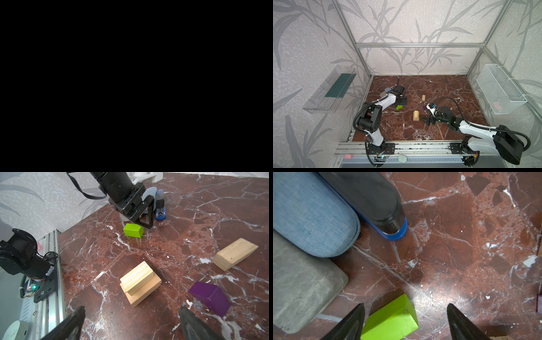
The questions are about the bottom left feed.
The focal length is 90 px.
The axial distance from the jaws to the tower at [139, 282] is 7.4 cm.
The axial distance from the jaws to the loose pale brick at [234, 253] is 9.9 cm.
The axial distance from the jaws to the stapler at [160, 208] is 28.5 cm.
